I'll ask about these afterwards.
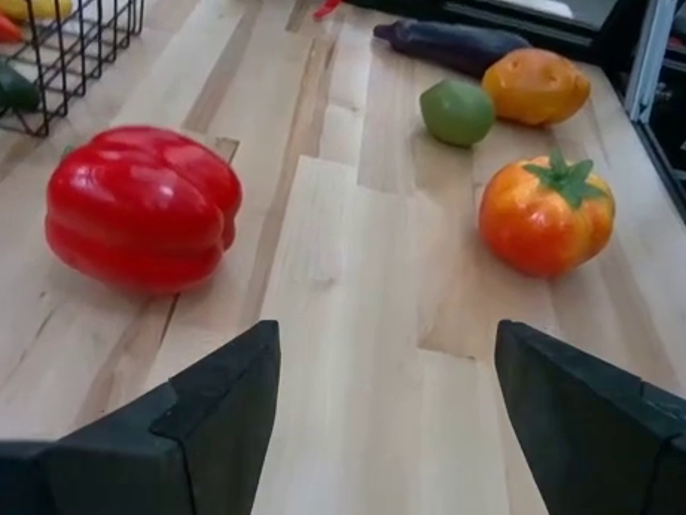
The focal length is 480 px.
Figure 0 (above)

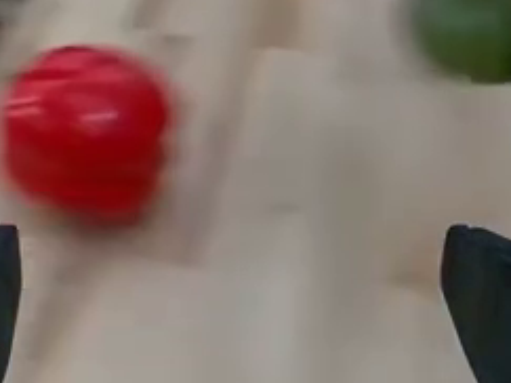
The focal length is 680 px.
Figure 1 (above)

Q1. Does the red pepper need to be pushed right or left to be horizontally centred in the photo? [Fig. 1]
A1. right

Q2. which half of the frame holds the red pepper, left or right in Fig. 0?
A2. left

